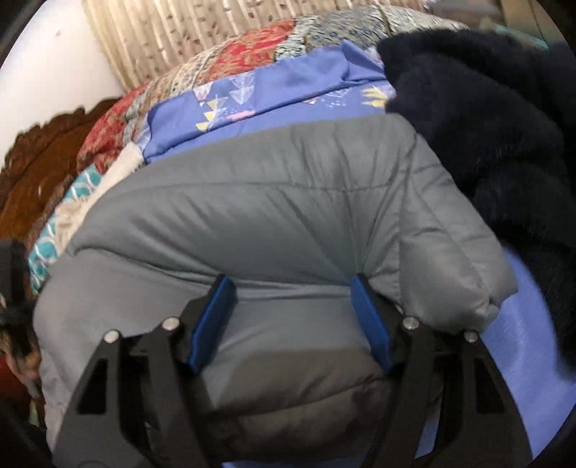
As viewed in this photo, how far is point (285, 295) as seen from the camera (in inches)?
4.16

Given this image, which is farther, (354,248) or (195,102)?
(195,102)

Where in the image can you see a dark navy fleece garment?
(485, 125)

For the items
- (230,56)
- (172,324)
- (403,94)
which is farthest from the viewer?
(230,56)

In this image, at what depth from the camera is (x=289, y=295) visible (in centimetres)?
10.6

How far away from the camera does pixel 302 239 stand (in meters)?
0.10

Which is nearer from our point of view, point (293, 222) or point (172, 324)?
point (172, 324)

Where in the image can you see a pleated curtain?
(198, 32)

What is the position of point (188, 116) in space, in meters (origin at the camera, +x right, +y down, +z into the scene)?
(-0.303, -0.331, 0.544)

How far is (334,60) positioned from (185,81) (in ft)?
1.64

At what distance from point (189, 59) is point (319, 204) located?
92.7cm

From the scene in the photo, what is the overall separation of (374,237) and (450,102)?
0.12m

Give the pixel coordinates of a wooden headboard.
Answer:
[46, 162]

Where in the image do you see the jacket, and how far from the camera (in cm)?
(270, 216), 9.7 cm

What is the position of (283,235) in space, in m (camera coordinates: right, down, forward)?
(-0.003, 0.003, 0.099)

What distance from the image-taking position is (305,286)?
108 millimetres

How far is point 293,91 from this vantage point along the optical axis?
0.44 meters

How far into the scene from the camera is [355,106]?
1.012 feet

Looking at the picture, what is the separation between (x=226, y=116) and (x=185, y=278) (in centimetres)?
50.8

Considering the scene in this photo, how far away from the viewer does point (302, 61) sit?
0.43 m

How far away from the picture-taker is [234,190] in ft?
0.33
